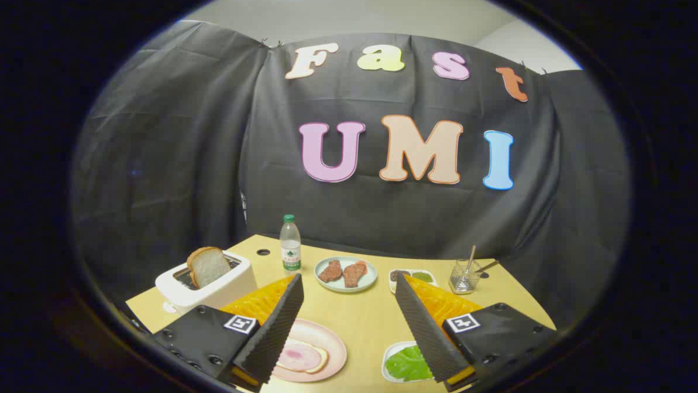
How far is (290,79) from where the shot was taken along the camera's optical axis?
86.8cm

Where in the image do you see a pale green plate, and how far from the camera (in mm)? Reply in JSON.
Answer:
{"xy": [327, 285], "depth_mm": 487}

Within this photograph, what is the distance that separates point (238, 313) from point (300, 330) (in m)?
0.333

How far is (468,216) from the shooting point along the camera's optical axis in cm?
76.7

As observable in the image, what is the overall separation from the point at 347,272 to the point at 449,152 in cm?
70.3

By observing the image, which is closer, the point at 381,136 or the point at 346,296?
the point at 346,296

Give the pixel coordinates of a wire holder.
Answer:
(464, 276)

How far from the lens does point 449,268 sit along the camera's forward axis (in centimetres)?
61.8

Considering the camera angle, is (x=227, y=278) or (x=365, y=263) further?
(x=365, y=263)

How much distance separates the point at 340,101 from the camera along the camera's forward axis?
823mm

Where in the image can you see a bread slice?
(324,357)

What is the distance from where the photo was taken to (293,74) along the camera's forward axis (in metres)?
0.861

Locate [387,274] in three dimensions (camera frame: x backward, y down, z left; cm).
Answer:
(-60.0, 30.7, -12.9)

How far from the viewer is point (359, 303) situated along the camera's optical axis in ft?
1.437

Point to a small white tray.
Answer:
(387, 355)

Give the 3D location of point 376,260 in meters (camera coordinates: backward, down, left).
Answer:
(-0.709, 0.290, -0.107)

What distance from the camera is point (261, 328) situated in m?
0.061

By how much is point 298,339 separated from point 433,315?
1.185 ft

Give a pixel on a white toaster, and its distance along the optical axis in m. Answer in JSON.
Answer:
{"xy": [209, 290], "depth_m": 0.216}

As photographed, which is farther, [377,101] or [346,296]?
[377,101]

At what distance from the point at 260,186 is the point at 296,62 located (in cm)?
88.0

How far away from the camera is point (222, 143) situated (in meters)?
0.810

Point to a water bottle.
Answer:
(289, 243)
